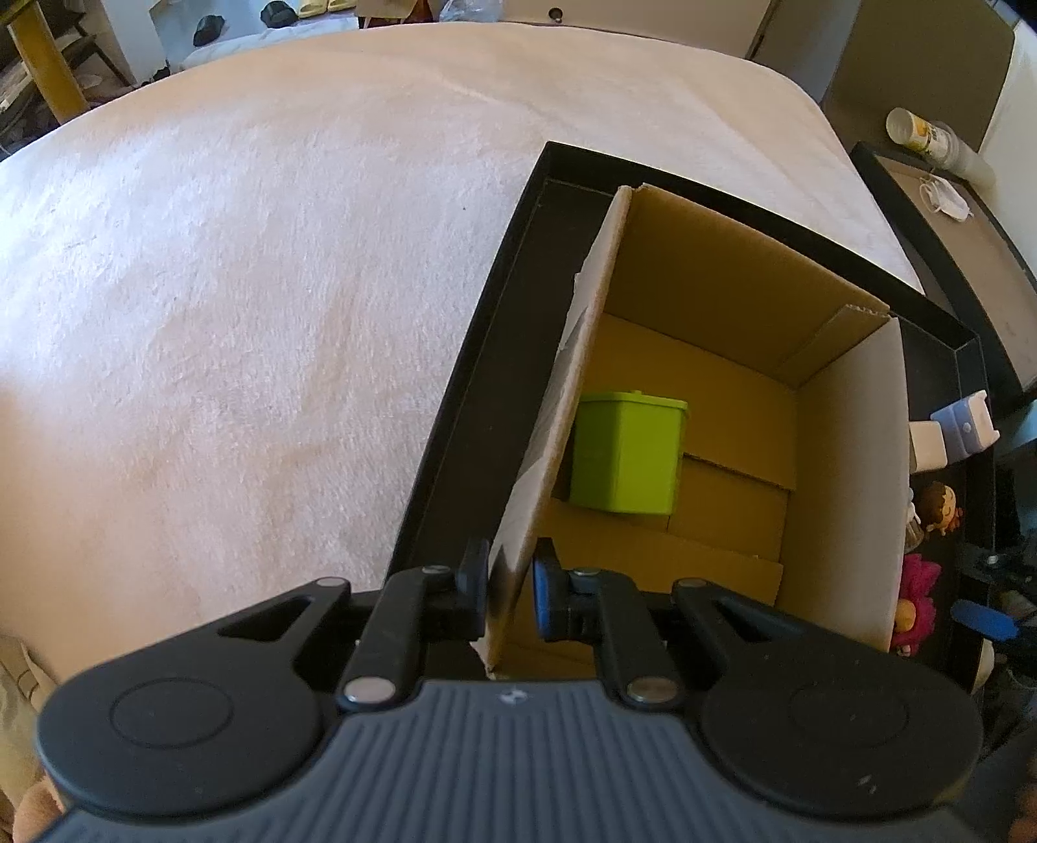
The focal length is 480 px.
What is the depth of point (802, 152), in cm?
33.3
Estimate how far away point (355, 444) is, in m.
0.224
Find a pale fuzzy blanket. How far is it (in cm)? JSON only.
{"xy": [246, 259], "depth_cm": 26.0}
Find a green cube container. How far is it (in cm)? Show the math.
Pixel: (628, 449)
Endpoints: (620, 512), (633, 391)
Size in the image = √((633 − 620)² + (512 − 391)²) = 122 px
Real size ≈ 4.6 cm
Distance from the camera = focal length × real size ÷ size in the image = 480 × 4.6 ÷ 122 = 18.1 cm
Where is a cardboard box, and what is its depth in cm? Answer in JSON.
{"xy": [783, 361], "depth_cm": 22.8}
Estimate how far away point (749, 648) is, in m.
0.062
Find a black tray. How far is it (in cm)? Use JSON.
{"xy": [502, 370], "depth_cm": 24.3}
